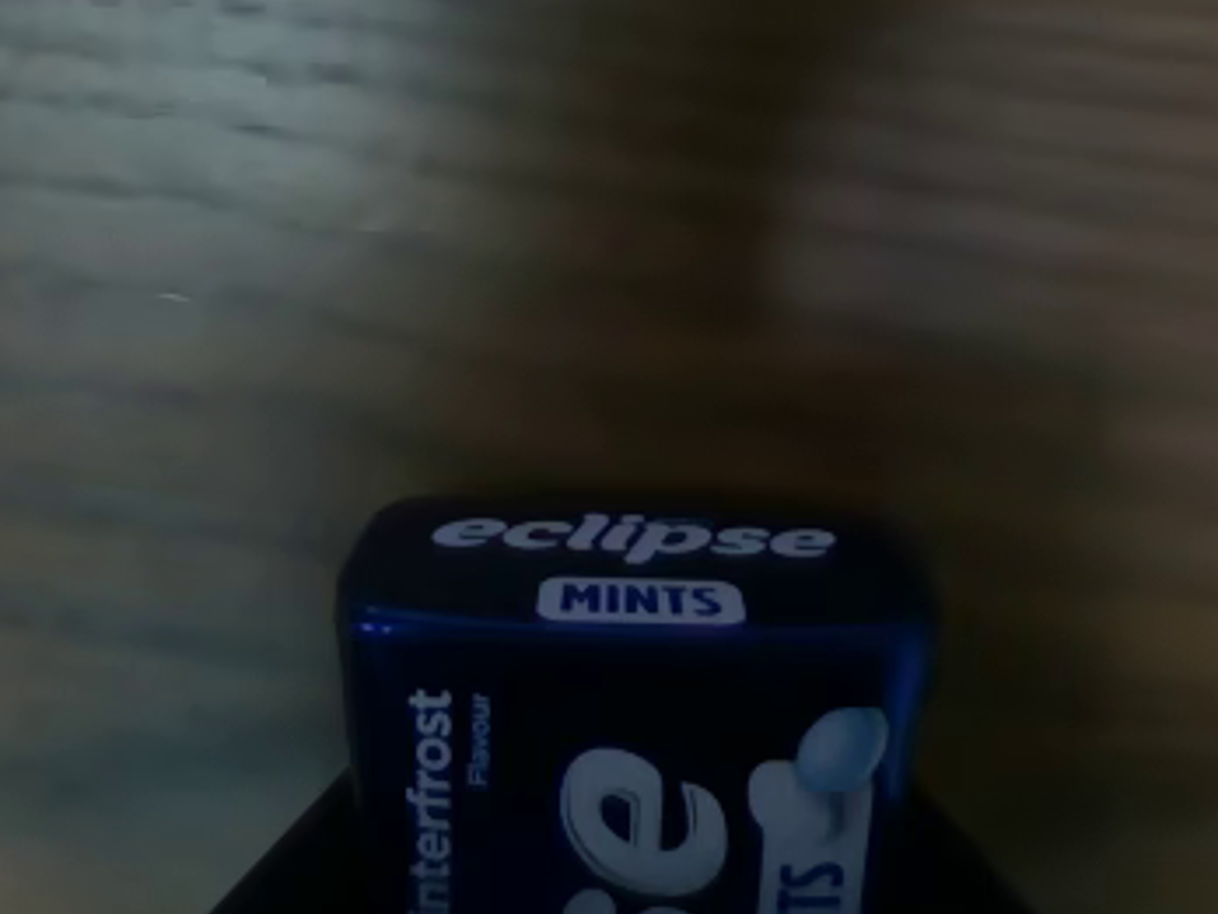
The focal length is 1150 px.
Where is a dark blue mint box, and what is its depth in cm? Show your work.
Pixel: (638, 663)
Edge pixels: (355, 770), (908, 770)
Size in pixels = 908 - 355 = 553 px
Real size ≈ 3.5 cm
Distance from the camera = focal length × real size / size in pixels = 1150 × 3.5 / 553 = 7.3 cm
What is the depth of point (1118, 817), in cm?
11.0
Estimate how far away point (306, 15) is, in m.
0.089
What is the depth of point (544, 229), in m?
0.094
